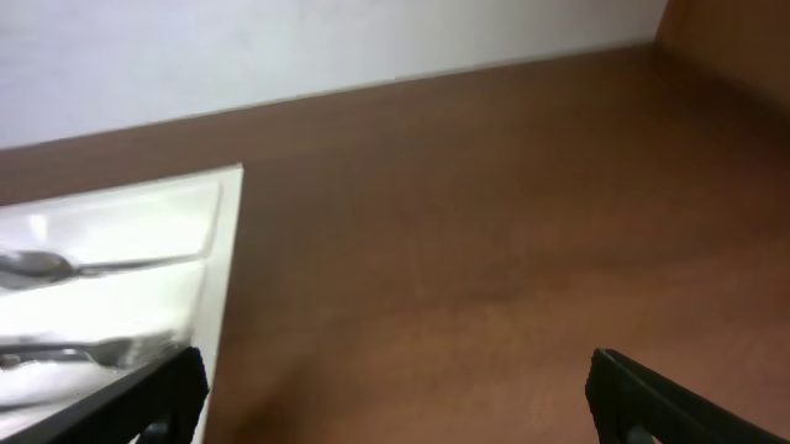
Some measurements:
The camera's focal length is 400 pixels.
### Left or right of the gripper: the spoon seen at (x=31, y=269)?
Left.

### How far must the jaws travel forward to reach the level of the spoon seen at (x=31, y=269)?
23.8 cm.

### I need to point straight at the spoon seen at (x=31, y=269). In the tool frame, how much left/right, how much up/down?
Left: 33.2 cm and down: 12.1 cm.

